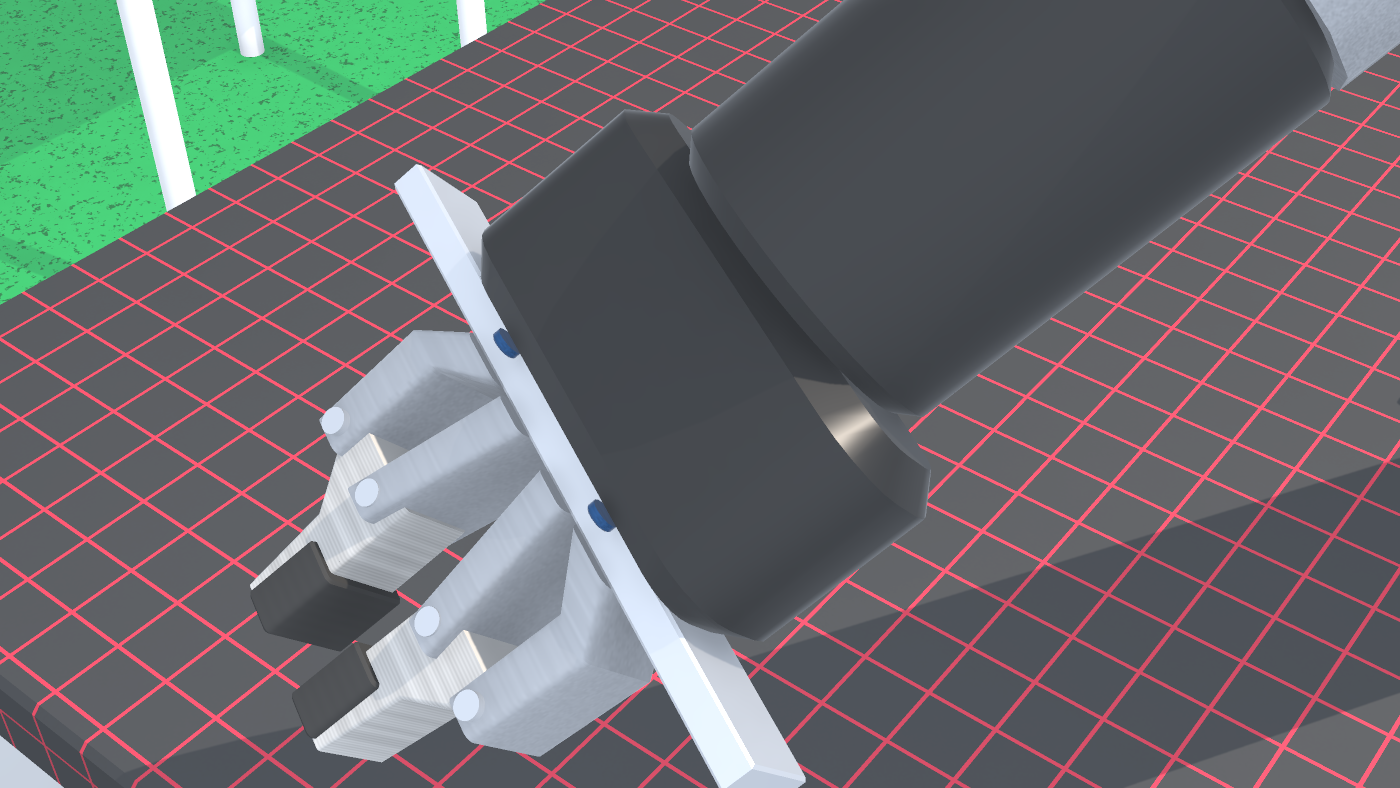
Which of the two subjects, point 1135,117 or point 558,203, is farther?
point 558,203

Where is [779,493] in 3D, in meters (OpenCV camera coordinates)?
(0.011, 0.013, 0.233)

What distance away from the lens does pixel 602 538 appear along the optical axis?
25.1 centimetres

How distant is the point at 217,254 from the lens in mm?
537

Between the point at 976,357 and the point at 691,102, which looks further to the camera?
the point at 691,102

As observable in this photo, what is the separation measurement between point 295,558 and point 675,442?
0.236ft

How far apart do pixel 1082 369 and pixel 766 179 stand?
27.9 centimetres

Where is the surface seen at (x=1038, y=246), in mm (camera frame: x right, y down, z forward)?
(45, -19, 231)

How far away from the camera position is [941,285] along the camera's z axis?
9.09 inches

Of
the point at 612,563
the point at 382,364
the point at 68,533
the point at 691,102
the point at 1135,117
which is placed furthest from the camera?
the point at 691,102

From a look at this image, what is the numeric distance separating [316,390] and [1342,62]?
32.4 cm

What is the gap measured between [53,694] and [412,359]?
18.2cm

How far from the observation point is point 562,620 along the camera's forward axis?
0.248 meters

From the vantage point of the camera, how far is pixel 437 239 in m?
0.282

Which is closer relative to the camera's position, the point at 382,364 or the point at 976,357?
the point at 976,357

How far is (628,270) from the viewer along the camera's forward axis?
25.4cm

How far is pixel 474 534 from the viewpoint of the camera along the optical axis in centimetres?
44.3

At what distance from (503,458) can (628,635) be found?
0.112 ft

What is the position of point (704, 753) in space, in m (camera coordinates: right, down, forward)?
(0.001, 0.048, 0.233)

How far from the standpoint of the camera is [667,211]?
254 mm

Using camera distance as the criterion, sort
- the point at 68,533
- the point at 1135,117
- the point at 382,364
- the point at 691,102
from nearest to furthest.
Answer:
the point at 1135,117 → the point at 382,364 → the point at 68,533 → the point at 691,102

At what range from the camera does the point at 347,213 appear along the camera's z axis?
55.4 centimetres

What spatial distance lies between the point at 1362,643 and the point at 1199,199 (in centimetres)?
21.3
